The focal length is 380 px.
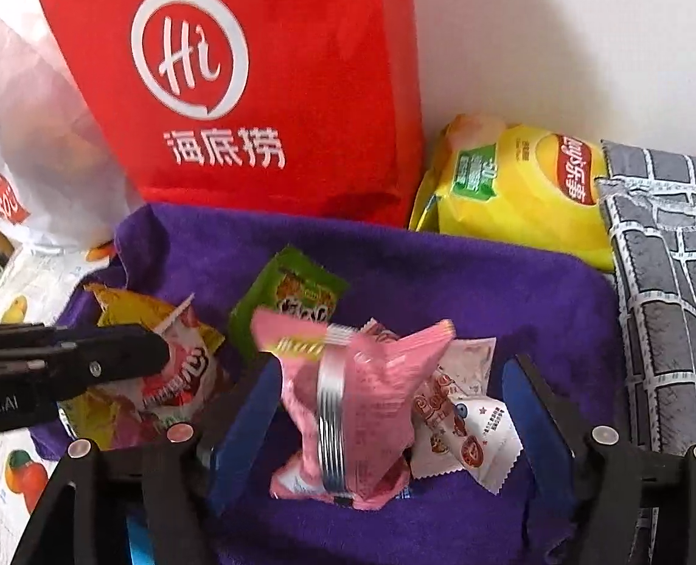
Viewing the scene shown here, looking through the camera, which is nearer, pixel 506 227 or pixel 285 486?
pixel 285 486

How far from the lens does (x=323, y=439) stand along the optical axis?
124mm

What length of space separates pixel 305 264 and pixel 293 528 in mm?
140

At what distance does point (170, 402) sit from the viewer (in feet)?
0.583

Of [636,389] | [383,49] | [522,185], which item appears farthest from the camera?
[522,185]

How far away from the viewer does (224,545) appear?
0.508 feet

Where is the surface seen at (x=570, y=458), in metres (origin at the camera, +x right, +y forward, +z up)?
(0.044, 0.061, -0.037)

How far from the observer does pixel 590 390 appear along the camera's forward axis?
148 mm

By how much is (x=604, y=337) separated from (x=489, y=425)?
91 mm

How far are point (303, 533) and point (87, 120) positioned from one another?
0.344m

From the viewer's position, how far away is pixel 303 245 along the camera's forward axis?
9.64 inches

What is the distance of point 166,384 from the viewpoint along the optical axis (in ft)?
0.581

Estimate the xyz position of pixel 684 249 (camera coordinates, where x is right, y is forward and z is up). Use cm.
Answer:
(21.4, 16.8, 1.8)

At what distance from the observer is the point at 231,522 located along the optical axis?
167 mm

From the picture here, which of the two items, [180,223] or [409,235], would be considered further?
[180,223]

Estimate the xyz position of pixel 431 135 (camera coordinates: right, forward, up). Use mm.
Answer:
(68, 288, 121)

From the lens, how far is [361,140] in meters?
0.179

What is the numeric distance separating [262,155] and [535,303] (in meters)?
0.179

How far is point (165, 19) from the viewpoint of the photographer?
0.140 meters

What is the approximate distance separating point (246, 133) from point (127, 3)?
0.109 metres

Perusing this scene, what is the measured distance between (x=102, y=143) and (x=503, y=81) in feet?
1.109

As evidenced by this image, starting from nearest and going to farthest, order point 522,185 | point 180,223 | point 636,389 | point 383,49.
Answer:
point 383,49
point 636,389
point 522,185
point 180,223

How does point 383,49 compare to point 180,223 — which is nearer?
point 383,49
